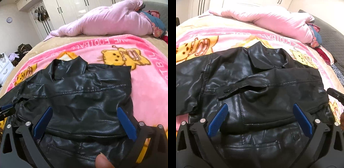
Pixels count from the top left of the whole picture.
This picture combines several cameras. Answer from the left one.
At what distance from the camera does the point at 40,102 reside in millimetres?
206

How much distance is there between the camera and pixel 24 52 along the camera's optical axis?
5.134 feet

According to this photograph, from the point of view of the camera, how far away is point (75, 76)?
0.22 m

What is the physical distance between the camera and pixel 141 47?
0.31 m

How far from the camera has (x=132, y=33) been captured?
0.47m

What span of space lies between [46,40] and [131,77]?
147.1 cm

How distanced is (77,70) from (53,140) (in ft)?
0.74

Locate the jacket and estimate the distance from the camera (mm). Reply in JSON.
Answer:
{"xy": [92, 97], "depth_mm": 178}

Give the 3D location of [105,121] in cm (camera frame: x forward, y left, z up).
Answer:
(13.6, -4.1, -7.1)

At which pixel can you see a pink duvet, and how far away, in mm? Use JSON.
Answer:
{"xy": [111, 22], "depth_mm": 437}

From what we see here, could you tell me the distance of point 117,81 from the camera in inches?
6.93

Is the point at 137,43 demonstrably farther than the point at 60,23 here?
No

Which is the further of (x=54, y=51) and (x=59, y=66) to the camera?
(x=54, y=51)

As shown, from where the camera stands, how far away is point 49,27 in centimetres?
229.9

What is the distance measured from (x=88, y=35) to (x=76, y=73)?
0.62 meters

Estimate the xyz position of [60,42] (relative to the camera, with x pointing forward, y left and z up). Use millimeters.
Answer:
(754, 261, 452)

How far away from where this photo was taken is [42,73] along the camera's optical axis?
0.33 meters

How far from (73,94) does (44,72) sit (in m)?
0.21

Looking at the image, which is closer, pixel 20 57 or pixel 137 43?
pixel 137 43
